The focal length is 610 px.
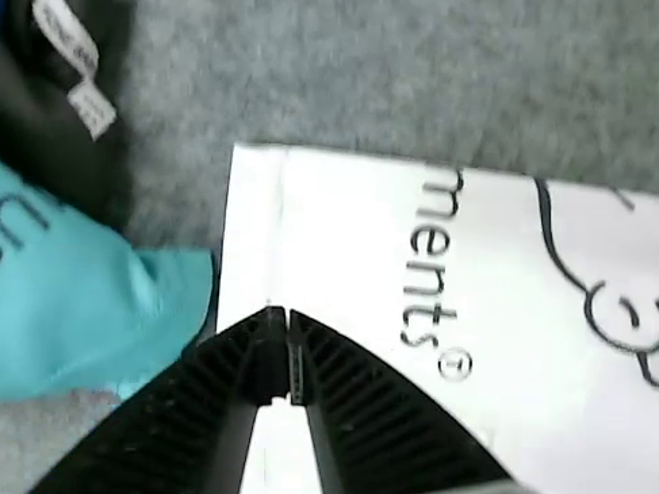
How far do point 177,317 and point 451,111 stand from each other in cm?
11.0

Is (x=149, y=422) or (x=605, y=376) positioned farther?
(x=605, y=376)

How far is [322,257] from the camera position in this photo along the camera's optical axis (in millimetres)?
211

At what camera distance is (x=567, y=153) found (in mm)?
206

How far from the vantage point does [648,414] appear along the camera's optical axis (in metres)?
0.22

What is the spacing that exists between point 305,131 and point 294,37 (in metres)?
0.03

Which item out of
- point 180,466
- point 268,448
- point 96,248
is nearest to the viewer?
point 180,466

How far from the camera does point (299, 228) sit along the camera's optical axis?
21.0 cm

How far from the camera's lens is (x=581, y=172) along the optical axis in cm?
20.7

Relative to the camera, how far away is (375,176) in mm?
208

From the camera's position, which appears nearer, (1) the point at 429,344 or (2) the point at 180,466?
(2) the point at 180,466

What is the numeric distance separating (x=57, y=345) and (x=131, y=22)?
0.11 metres

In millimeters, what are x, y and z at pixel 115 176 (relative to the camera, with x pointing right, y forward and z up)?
(-73, 208, 24)

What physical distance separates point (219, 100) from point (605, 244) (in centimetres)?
13.8

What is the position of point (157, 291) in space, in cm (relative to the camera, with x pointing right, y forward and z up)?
(-5.0, 17.9, -1.3)

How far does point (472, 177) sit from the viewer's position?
0.681 feet

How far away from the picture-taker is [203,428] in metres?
0.09
